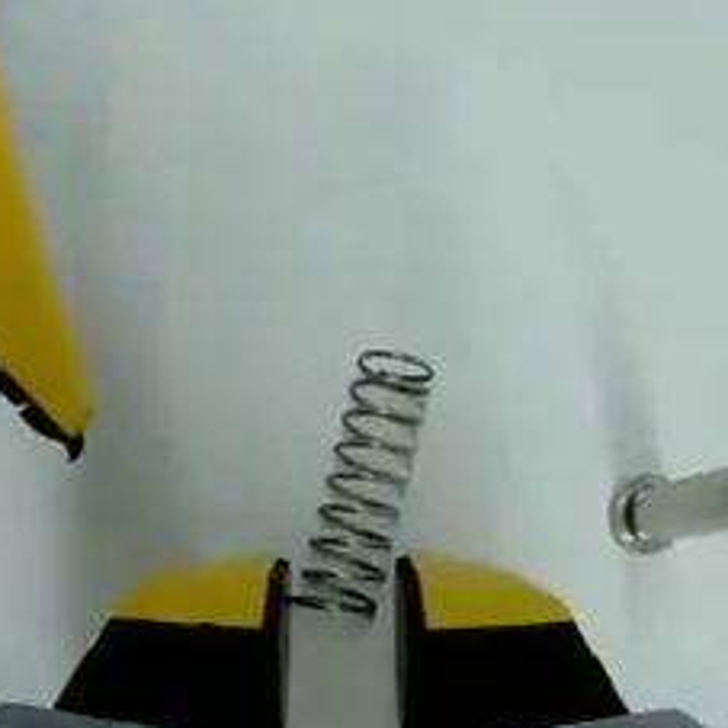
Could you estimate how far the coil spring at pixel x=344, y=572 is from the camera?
It's 12.0 cm away.

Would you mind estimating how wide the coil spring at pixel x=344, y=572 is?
I'd estimate 1.5 cm.

